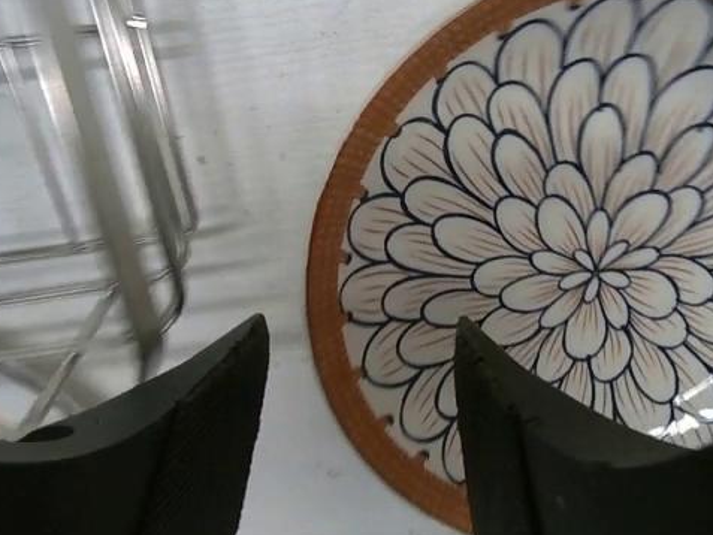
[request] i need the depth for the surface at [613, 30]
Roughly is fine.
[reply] 174 millimeters
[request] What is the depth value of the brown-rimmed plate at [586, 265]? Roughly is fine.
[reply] 213 millimeters
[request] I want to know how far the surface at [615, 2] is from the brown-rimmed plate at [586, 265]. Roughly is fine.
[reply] 90 millimeters
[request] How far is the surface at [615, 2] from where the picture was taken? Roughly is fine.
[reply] 167 millimeters
